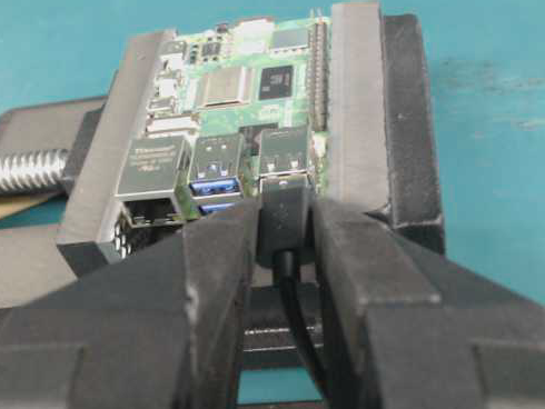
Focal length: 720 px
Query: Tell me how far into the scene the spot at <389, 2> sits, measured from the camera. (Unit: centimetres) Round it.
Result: 36 cm
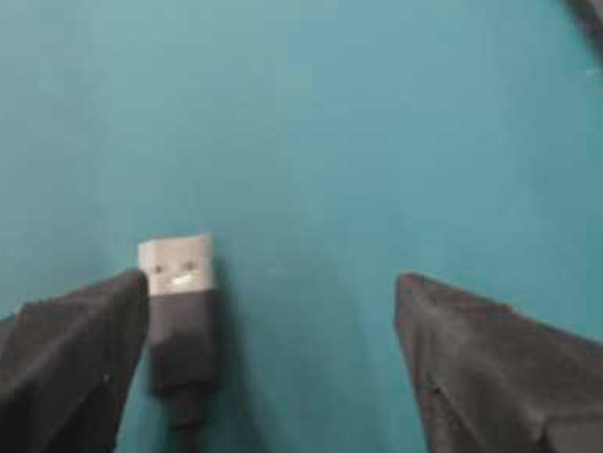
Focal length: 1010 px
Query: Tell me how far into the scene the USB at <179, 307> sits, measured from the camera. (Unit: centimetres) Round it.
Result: 17 cm
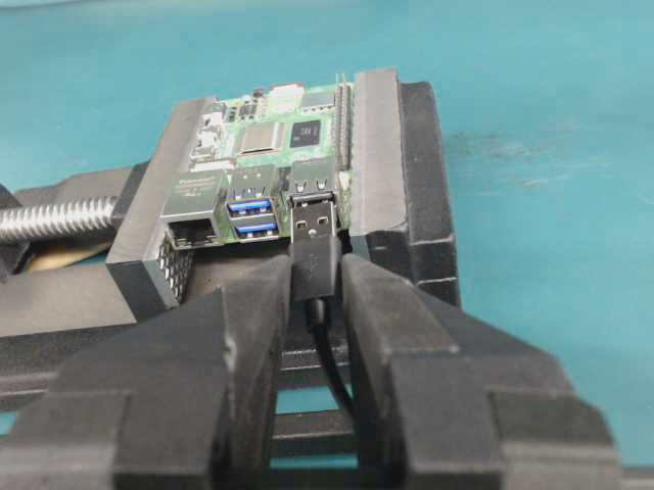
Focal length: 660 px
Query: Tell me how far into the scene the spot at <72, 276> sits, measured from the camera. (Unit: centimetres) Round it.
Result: 24 cm
